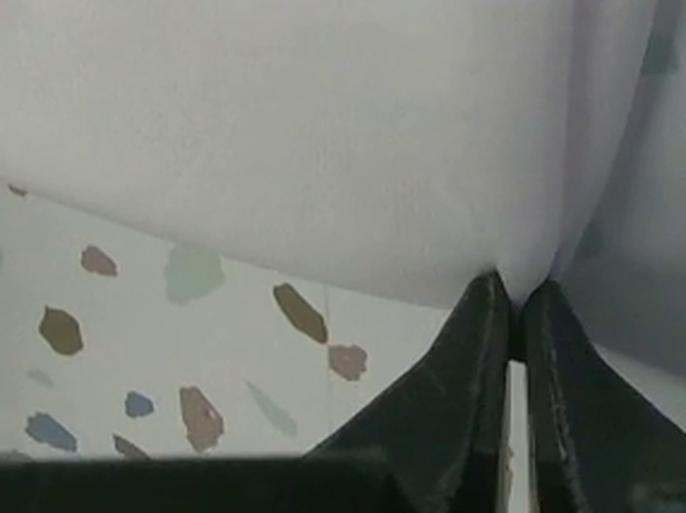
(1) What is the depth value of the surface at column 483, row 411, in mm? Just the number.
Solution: 94
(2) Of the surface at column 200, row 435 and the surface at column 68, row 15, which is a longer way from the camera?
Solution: surface at column 200, row 435
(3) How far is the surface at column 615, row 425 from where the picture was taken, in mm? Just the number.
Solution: 86
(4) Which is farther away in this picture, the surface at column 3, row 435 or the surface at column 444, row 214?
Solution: surface at column 3, row 435
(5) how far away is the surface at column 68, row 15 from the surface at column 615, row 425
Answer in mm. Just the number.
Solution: 108
